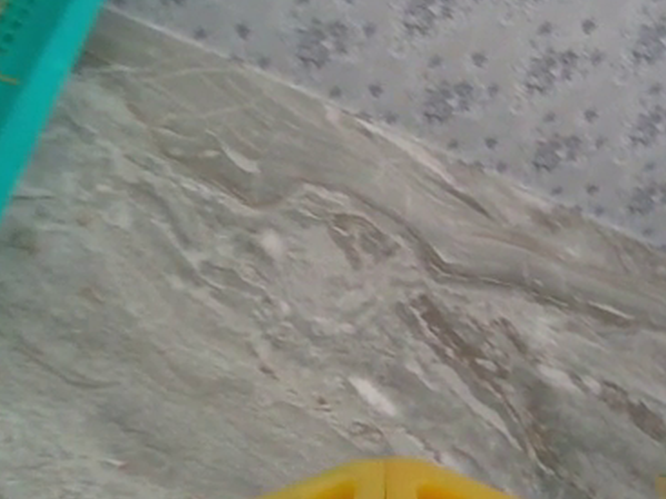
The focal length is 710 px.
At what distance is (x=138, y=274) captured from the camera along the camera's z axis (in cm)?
38.1

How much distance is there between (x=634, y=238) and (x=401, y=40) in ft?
0.99

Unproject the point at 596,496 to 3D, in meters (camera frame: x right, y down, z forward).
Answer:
(0.162, 0.152, 0.433)

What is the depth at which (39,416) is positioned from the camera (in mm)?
312

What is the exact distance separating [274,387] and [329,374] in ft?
0.12

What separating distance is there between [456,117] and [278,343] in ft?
0.96

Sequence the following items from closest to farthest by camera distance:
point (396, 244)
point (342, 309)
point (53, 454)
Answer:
point (53, 454), point (342, 309), point (396, 244)

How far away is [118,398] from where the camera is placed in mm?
333

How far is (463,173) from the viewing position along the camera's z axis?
0.59 metres

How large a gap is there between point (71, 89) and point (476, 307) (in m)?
0.30

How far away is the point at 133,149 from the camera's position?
0.43 metres

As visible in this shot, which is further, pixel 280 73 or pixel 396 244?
pixel 280 73

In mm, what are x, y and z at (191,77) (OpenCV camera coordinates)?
(-99, -122, 504)

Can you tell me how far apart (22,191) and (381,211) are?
0.24 m

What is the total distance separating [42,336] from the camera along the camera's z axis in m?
0.34

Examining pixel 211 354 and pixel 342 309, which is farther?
pixel 342 309

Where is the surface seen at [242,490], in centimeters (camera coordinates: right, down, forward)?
(-4.1, 11.1, 33.3)

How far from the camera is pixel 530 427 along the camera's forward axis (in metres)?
0.44

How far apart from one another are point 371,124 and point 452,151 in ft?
0.30

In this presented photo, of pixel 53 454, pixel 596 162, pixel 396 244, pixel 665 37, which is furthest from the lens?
pixel 596 162

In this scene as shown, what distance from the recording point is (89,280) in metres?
0.37

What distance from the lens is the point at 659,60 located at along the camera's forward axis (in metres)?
0.55

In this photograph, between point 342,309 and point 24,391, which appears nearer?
point 24,391
